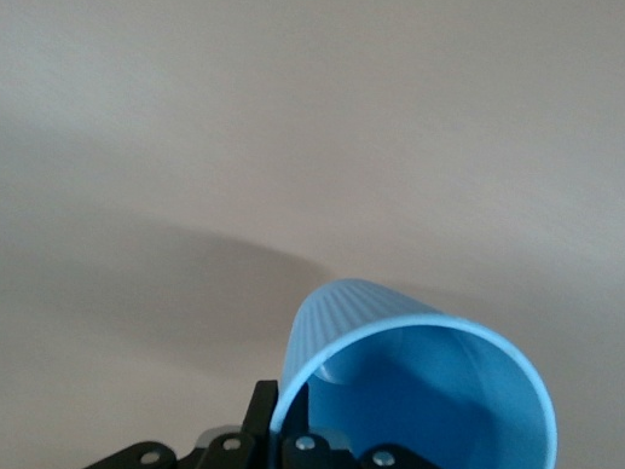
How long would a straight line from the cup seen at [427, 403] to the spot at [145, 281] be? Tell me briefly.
It comes to 17.3 cm.
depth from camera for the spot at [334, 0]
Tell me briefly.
25.9 cm or so.
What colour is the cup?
The cup is light blue.
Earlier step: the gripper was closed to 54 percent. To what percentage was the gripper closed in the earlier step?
54 percent.
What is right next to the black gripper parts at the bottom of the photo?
A ribbed cup is right next to the black gripper parts.
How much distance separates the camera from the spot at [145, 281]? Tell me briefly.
Maybe 27.4 cm.
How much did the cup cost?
Can't tell from the photo.
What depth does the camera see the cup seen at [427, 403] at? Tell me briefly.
Estimated at 19.2 cm.
